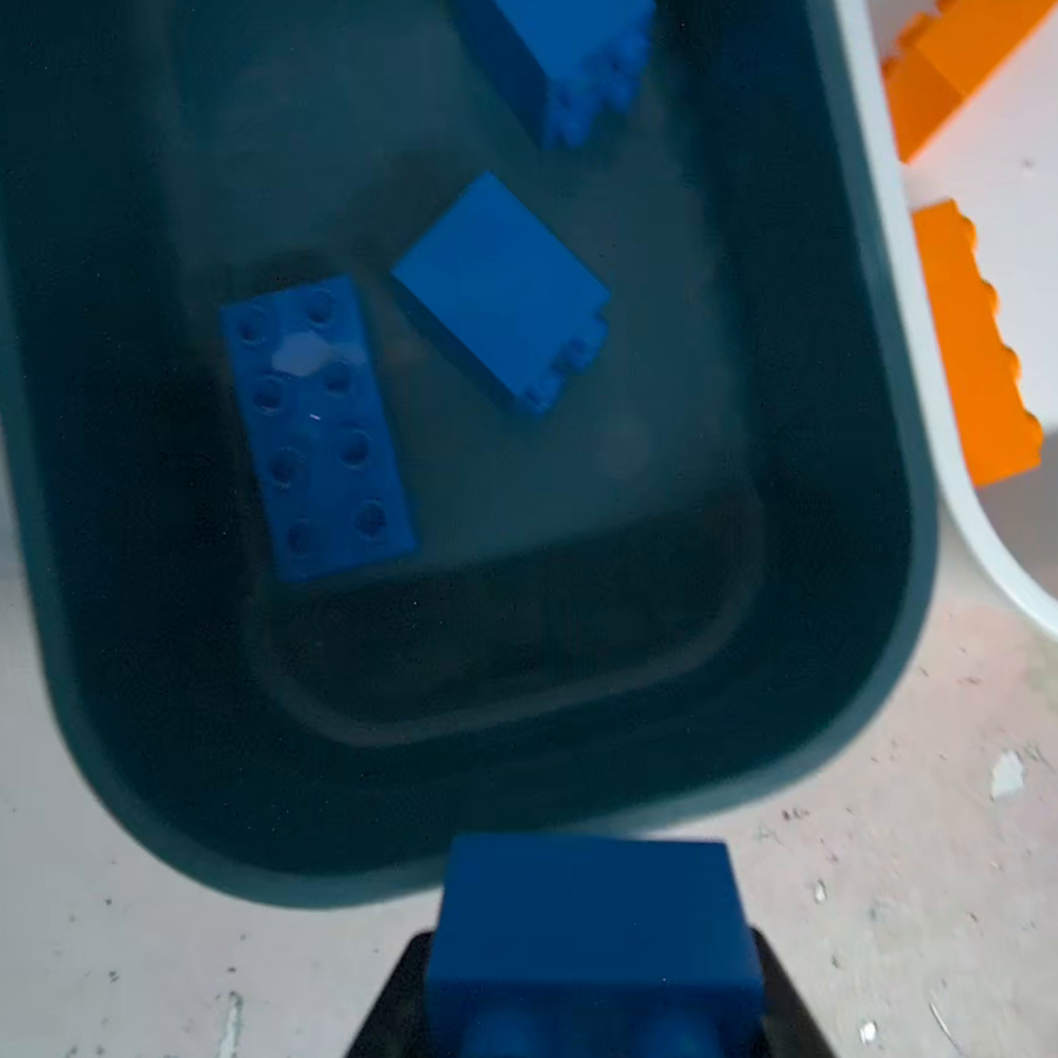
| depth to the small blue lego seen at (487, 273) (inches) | 7.1 |
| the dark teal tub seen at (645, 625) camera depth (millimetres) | 206 |
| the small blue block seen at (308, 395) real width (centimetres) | 3.1 |
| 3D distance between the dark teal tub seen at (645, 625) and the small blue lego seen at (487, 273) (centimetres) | 9.1 |
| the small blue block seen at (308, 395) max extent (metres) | 0.063 |
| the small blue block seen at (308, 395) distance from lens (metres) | 0.185 |
